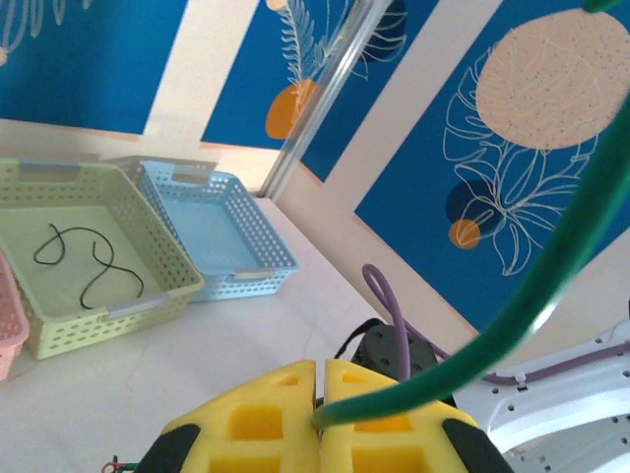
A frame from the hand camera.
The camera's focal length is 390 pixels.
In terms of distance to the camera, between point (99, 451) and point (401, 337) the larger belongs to point (99, 451).
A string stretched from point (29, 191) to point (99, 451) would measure 399 mm.
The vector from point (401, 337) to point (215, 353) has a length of 348 mm.
